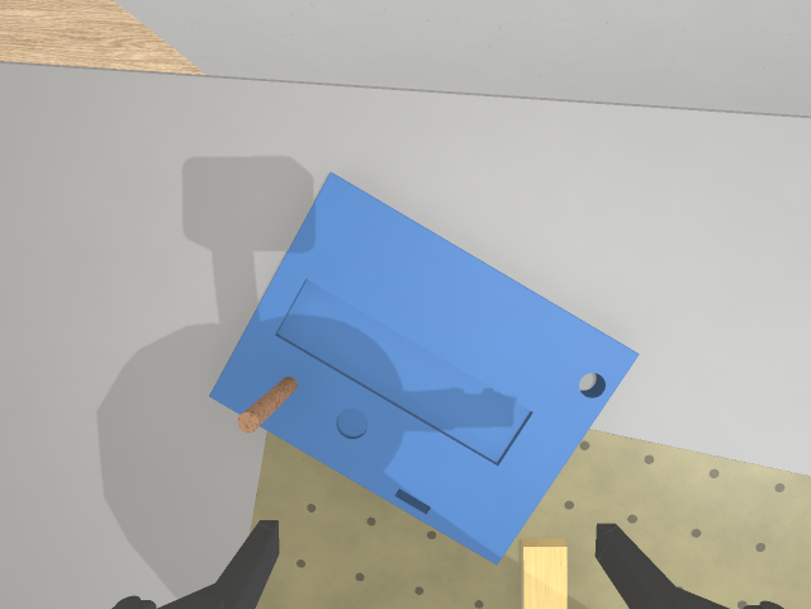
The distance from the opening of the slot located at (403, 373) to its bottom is 0.005 m.
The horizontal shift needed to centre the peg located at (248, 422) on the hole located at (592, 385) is 0.180 m.
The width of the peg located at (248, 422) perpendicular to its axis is 0.010 m.
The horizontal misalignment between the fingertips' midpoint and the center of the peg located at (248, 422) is 0.088 m.
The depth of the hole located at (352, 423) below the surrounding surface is 0.004 m.
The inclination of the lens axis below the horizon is 83 degrees.
